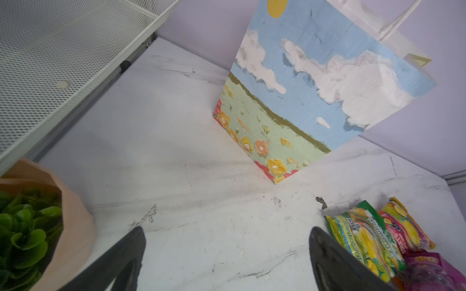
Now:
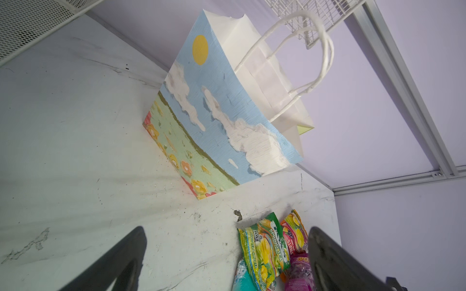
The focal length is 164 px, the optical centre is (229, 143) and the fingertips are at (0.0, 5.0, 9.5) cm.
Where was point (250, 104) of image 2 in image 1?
[351, 29]
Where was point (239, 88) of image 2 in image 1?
[334, 15]
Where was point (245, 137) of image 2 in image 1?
[341, 80]
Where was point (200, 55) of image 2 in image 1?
[277, 6]
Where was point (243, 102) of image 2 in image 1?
[339, 32]
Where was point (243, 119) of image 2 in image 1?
[339, 55]
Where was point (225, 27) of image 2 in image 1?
out of view
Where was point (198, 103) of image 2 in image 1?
[277, 62]
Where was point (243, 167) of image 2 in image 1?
[338, 123]
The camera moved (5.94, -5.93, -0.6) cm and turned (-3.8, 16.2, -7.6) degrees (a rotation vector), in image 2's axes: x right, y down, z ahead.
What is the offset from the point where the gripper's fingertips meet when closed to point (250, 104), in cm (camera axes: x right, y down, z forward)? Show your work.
Same point in image 1: (351, 29)
Lens distortion: small
Without the rotation = (351, 29) rotated by (3.8, -16.2, 7.6) degrees = (306, 45)
Parallax in y = 45 − 104 = -59 px
Pixels from centre = 45 − 143 = -98 px
Depth = (focal length × move down − pixels from centre × move ahead) ÷ parallax = (164 × (-5.93) − (-98) × (-0.6)) ÷ (-59) = (-972.52 − 58.8) ÷ (-59) = -1031.32 ÷ (-59) = 17.5 cm
Right of the camera ≈ 2.3 cm
Down from the camera ≈ -3.9 cm
Offset = (right, down, depth) − fingertips = (2.3, -3.9, 17.5) − (0.0, 5.0, 9.5) = (2.3, -8.9, 8.0) cm
If I closed now, would that point be between the fingertips? no
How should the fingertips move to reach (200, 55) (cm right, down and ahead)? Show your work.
Same point in image 1: (277, 6)
Lens distortion: small
Without the rotation = (277, 6) rotated by (3.8, -16.2, 7.6) degrees = (249, 0)
Parallax in y = 0 − 55 = -55 px
Pixels from centre = 0 − 143 = -143 px
Depth = (focal length × move down − pixels from centre × move ahead) ÷ parallax = (164 × (-5.93) − (-143) × (-0.6)) ÷ (-55) = (-972.52 − 85.8) ÷ (-55) = -1058.32 ÷ (-55) = 19.2 cm
Right of the camera ≈ -3.4 cm
Down from the camera ≈ -9.6 cm
Offset = (right, down, depth) − fingertips = (-3.4, -9.6, 19.2) − (0.0, 5.0, 9.5) = (-3.4, -14.6, 9.7) cm
If I closed now, would that point be between the fingertips? no
